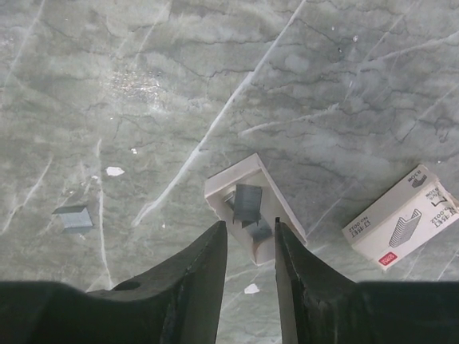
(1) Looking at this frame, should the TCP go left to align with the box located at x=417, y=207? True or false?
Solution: false
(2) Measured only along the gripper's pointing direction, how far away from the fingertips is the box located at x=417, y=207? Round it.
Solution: 1 centimetre forward.
